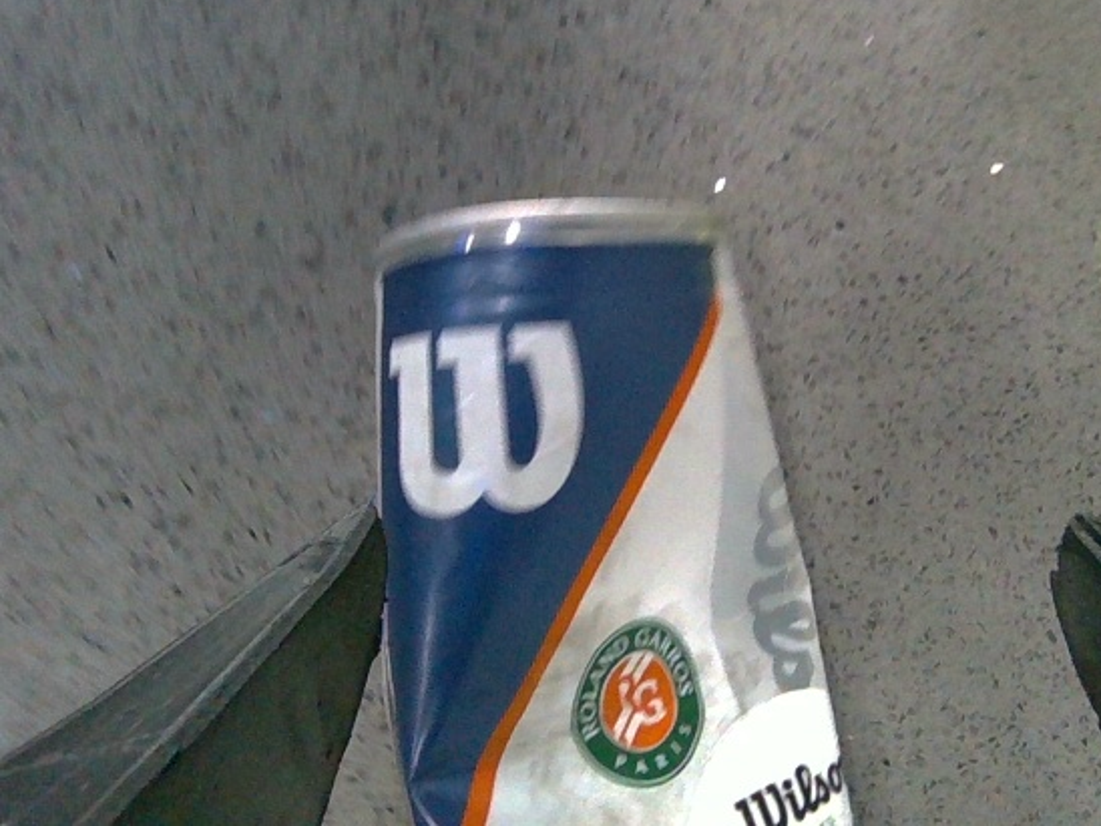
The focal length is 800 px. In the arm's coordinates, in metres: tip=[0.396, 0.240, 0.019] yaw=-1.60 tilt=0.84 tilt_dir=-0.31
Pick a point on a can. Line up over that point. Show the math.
Can: at (583, 543)
Spot straight below the gripper: (624, 542)
Error right in the picture ≈ -0.008 m
Error up in the picture ≈ 0.000 m
Picture right, in the arm's axes = (cos(yaw), sin(yaw)) = (cos(-1.60), sin(-1.60)) = (-0.029, -1.000)
Picture up, in the arm's axes = (-sin(yaw), cos(yaw)) = (1.000, -0.029)
Move = error right · picture right + error up · picture up = -0.008 · (-0.029, -1.000) + 0.000 · (1.000, -0.029) = (0.000, 0.008) m
New position = tip + move = (0.396, 0.240) + (0.000, 0.008) = (0.396, 0.248) m
Distance to move = √(0.000² + 0.008²) = 0.008 m
Lined up to begin with (within 0.02 m)? 0.008 < 0.02, so yes
